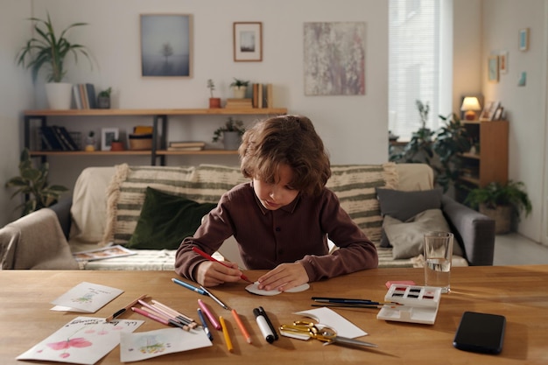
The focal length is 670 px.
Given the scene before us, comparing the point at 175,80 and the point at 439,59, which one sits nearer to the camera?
the point at 175,80

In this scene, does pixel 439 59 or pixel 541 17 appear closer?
pixel 541 17

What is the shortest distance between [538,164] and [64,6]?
13.0ft

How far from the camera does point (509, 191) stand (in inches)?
226

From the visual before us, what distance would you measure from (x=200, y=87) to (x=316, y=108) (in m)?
0.92

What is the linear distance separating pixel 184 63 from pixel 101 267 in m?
2.35

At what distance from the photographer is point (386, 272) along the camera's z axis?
5.52 ft

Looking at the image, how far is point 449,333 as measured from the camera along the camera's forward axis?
1235 mm

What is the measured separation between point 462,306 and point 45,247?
7.78ft

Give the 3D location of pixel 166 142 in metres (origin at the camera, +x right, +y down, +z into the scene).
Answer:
(-0.84, -0.32, 5.23)

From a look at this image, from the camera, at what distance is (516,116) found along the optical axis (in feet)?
19.3

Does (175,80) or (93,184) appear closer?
(93,184)

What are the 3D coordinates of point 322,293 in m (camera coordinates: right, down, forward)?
(0.11, 0.25, 1.51)

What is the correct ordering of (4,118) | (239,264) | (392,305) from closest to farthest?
(392,305), (239,264), (4,118)

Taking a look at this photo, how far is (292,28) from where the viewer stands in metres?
5.12

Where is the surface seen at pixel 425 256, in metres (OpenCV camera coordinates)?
(0.35, 0.17, 1.54)

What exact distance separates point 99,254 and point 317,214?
1.79 meters

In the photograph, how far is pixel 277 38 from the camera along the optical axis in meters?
5.12

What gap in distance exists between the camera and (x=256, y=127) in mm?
1732

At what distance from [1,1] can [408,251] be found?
329 centimetres

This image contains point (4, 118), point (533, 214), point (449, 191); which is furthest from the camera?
point (449, 191)

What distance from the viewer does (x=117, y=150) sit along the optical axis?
5.03 meters

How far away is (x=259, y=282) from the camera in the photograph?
1.53 metres
